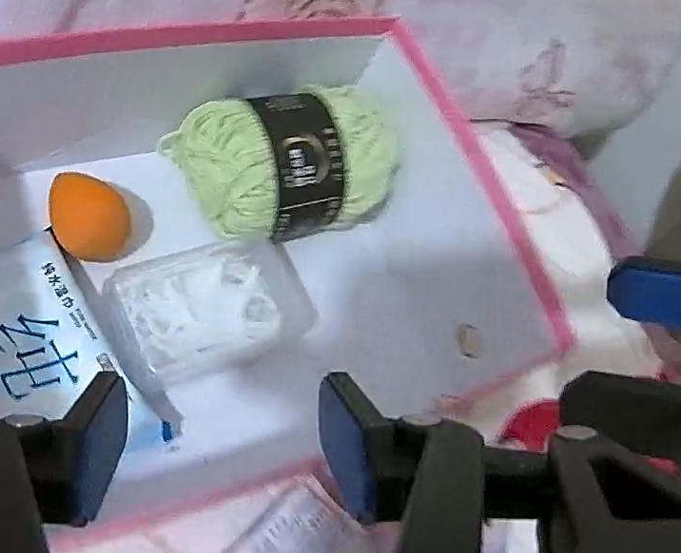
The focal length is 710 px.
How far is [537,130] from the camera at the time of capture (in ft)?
1.841

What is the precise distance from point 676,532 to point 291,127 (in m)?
0.313

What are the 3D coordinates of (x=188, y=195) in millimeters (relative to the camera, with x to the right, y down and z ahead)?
(-86, -46, 395)

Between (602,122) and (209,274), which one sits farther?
(602,122)

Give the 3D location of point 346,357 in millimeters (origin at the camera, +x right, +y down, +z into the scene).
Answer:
(4, 46, 400)

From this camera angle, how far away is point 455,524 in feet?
0.258

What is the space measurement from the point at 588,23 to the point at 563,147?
0.374 feet

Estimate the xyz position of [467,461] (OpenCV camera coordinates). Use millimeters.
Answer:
(18, 26, 97)

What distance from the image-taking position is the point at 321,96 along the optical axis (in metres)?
0.379

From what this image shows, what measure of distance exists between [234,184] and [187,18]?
0.087 metres

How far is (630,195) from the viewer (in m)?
0.987

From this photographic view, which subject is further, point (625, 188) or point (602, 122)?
point (625, 188)

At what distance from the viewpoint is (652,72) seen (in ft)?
1.839

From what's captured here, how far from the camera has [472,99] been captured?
481mm

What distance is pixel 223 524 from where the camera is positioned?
330mm

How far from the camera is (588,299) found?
1.618ft

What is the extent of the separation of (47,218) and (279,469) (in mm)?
179

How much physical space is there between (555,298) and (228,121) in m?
0.186

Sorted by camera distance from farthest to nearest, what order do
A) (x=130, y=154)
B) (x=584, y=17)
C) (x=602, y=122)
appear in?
(x=602, y=122) → (x=584, y=17) → (x=130, y=154)

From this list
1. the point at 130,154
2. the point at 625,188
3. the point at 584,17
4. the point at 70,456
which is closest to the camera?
the point at 70,456

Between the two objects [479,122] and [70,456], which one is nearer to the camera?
[70,456]

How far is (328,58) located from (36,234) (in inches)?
7.35

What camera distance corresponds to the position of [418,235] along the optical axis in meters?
0.414
